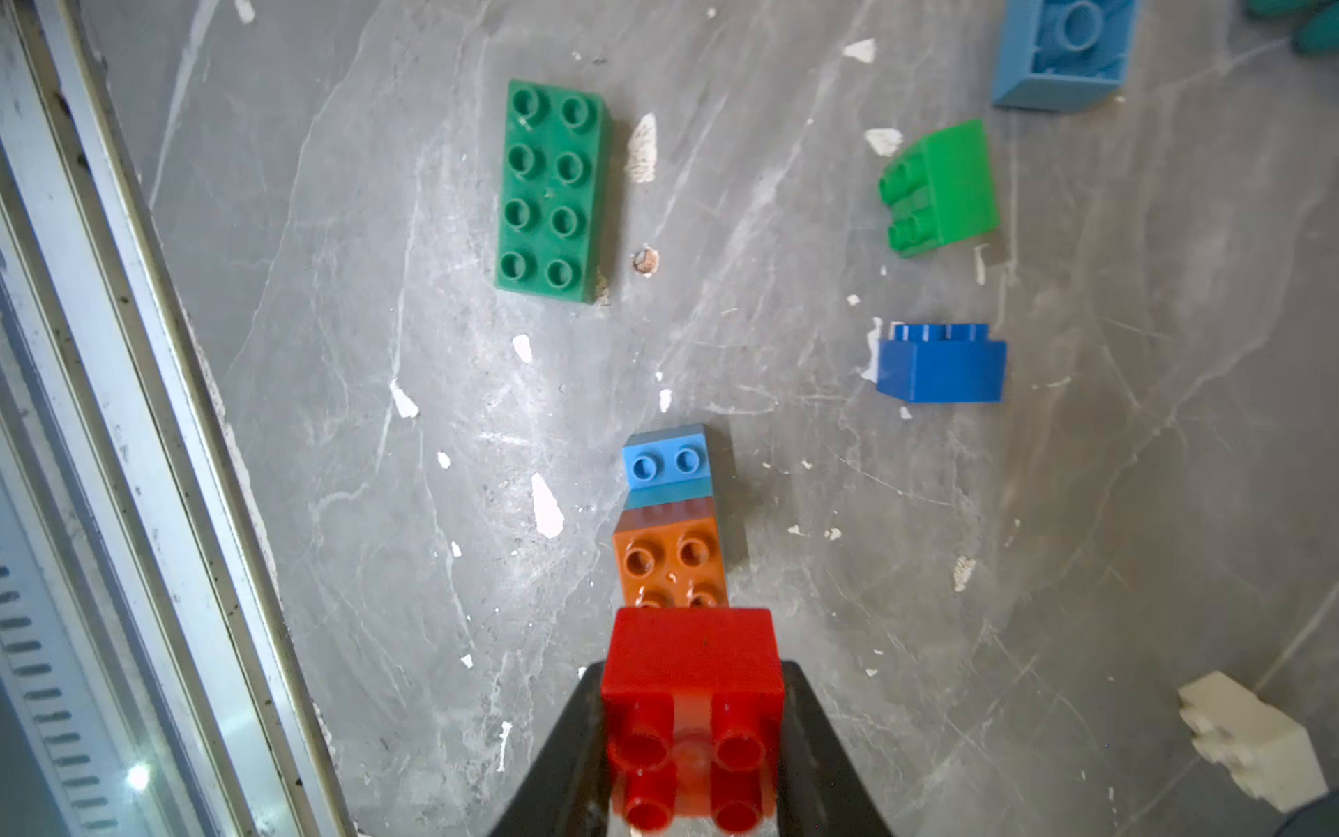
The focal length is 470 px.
Tell me whether the green square near x=938, y=190 is left or right of the red lego brick near x=692, y=697 in the image.
right
The direction from the green square near x=938, y=190 to the orange brick near x=671, y=559 in the image: down or up?
down
Depth check: is the orange brick near x=671, y=559 closer to or farther from the camera than the red lego brick near x=692, y=697 is? Answer closer or farther.
farther
Relative to the photo, should the red lego brick near x=692, y=697 be pushed down or up so it arrives at the blue square near x=941, y=361?
up
which direction does the orange brick near x=671, y=559 need to be dragged to reach the green square near x=938, y=190, right or left?
right
Would you say the blue square near x=941, y=361 is wider than 1.4 cm?
yes
